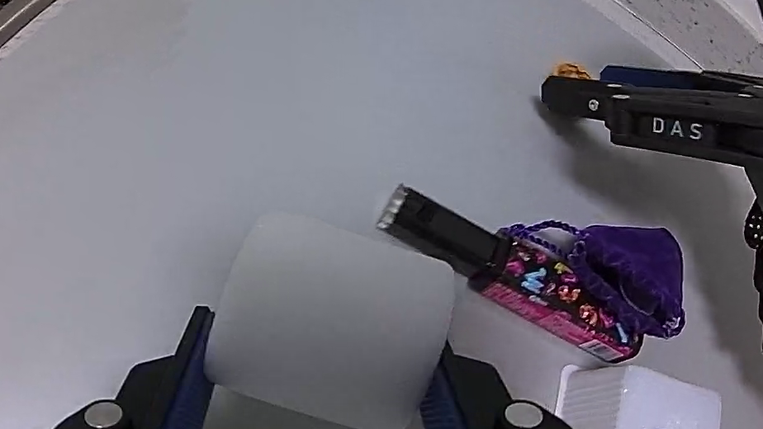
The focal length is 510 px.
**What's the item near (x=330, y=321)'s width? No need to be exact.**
About 4 cm across.

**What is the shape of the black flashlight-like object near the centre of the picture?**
It is a long, narrow cylinder.

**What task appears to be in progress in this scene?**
A gripper appears to be holding a white object above a surface with several small items, as if to pick it up or put it down.

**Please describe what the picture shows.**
The picture shows a gripper holding a white block-like object over a grey surface, near a black flashlight-like object, a colourful package with a pink and black design, a purple drawstring pouch and another white object, while a black mechanical arm marked "DAS" reaches in from the right beside a small orange item.

